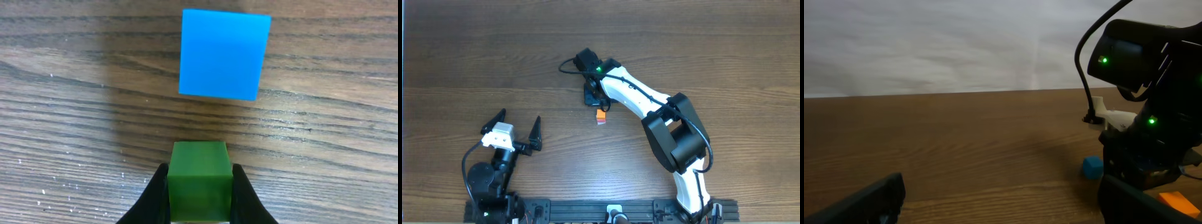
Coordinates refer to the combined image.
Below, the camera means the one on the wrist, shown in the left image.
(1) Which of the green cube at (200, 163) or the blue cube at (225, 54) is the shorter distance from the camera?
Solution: the blue cube
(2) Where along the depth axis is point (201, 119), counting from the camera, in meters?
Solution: around 0.099 m
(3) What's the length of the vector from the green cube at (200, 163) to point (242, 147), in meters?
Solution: around 0.028 m
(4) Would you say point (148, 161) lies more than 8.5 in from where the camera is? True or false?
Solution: false
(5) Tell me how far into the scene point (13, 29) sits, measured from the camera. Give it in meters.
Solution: around 0.089 m
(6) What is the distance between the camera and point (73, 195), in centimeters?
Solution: around 12.2 cm
